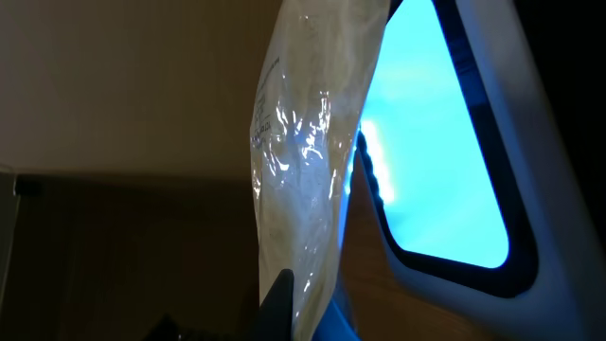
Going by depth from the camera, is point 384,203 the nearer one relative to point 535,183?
No

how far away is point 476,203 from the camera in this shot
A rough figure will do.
Looks like 8 cm.

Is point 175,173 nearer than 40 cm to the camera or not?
No

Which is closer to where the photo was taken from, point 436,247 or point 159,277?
I'd say point 436,247.

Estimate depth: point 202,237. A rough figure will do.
I'd estimate 85 cm.

